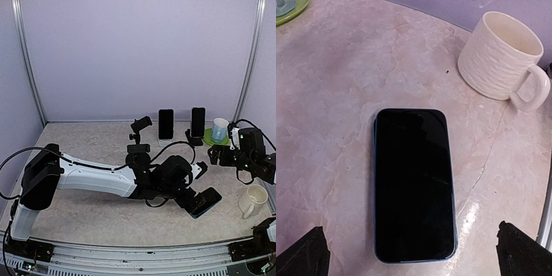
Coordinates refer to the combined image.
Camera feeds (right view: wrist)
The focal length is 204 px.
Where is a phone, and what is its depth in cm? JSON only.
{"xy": [412, 184], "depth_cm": 18.2}
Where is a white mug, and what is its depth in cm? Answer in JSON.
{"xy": [501, 54], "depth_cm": 19.8}
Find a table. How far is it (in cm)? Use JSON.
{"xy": [301, 115], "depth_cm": 21.0}
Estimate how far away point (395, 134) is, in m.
0.20
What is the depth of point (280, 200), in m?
0.17
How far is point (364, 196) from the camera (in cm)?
18.4
